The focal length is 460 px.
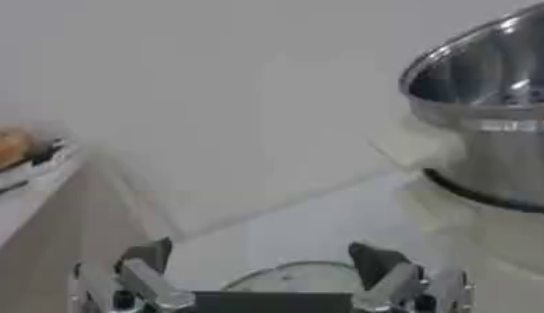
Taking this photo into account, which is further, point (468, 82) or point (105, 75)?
point (105, 75)

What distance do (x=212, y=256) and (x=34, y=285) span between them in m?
0.37

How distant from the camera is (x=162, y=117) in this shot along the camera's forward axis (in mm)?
728

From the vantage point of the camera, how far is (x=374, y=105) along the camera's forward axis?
71.9 centimetres

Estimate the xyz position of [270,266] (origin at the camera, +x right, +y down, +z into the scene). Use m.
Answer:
(-0.003, 0.148, 0.625)

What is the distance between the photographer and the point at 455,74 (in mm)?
469

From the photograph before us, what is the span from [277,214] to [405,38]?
335mm

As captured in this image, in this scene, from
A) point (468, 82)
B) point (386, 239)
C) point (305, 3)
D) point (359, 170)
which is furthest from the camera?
point (359, 170)

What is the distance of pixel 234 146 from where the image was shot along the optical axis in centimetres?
74.1

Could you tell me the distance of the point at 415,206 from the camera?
1.285ft

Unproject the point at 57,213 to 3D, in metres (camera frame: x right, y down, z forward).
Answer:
(-0.372, 0.099, 0.777)

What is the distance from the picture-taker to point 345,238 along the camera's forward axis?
631 mm

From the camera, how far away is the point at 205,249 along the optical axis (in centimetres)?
73.5

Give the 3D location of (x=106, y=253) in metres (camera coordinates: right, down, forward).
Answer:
(-0.294, 0.172, 0.802)

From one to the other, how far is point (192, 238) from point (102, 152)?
21.1cm

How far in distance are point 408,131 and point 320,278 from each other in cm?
25.9

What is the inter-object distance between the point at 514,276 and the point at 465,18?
443 mm

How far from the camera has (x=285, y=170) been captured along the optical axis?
29.61 inches

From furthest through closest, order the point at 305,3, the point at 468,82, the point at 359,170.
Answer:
the point at 359,170
the point at 305,3
the point at 468,82

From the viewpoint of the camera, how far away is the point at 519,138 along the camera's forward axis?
28.9 centimetres

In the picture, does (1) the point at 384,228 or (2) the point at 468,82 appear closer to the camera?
(2) the point at 468,82

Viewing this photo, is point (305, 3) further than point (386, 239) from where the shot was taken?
Yes

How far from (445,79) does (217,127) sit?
375 mm
